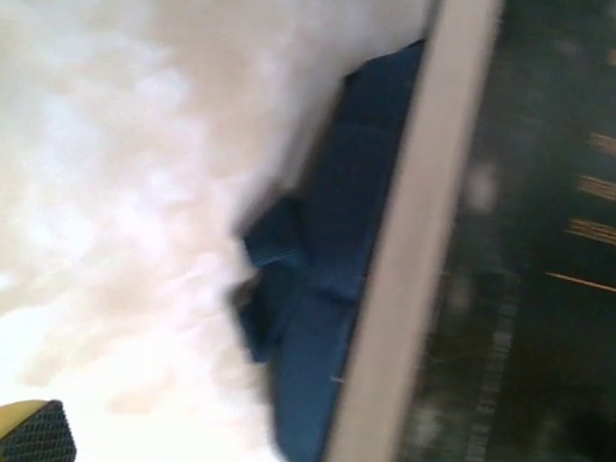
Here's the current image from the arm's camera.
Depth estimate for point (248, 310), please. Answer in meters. Approximately 0.247 meters
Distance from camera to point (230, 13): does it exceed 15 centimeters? Yes
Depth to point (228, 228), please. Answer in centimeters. Approximately 23.3 centimeters
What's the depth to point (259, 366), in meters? Approximately 0.269 meters
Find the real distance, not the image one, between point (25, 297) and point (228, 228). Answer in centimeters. Approximately 8.4 centimeters
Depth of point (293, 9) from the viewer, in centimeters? Approximately 23.6 centimeters
